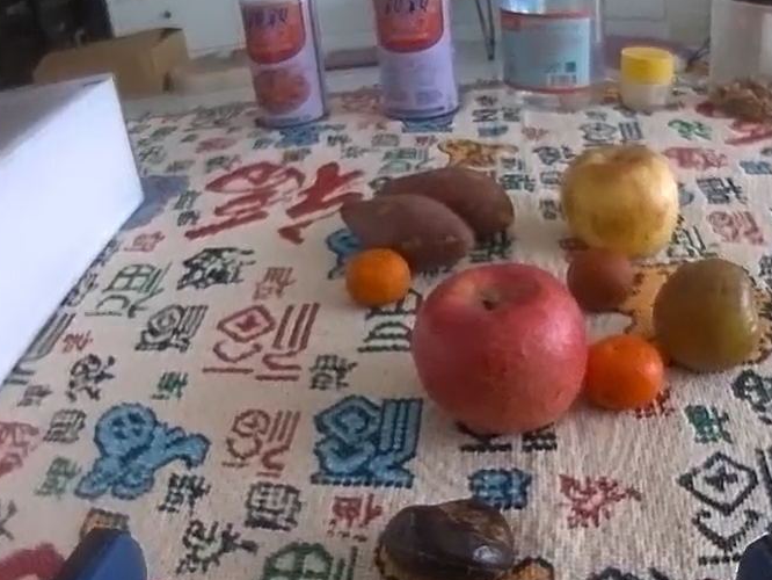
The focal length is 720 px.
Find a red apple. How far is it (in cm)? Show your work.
Location: (501, 336)
Edges: (412, 349), (587, 349)
Size in pixels = 587 - 412 = 175 px
Real size: about 6.3 cm
Depth = focal length * real size / size in pixels = 720 * 6.3 / 175 = 25.9 cm
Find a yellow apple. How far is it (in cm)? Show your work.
Location: (617, 190)
Edges: (561, 201), (678, 201)
Size in pixels = 678 - 561 = 117 px
Real size: about 6.1 cm
Depth = focal length * real size / size in pixels = 720 * 6.1 / 117 = 37.5 cm
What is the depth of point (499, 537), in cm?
21.4
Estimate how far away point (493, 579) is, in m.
0.205
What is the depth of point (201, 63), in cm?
268.3
